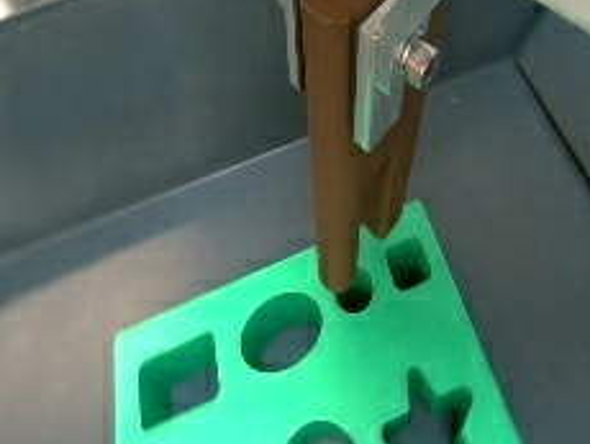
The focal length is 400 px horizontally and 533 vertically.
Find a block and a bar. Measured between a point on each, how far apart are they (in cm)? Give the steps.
Block: pixel (257, 388), depth ≈ 24.9 cm
Bar: pixel (350, 132), depth ≈ 14.4 cm
Difference in the image plane ≈ 12.2 cm
Depth difference = 24.9 − 14.4 = 10.5 cm
Distance = √(difference in the image plane² + depth difference²) = √(12.2² + 10.5²) = 16.1 cm
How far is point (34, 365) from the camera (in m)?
0.324
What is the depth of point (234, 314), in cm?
27.2
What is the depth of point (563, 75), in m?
0.353
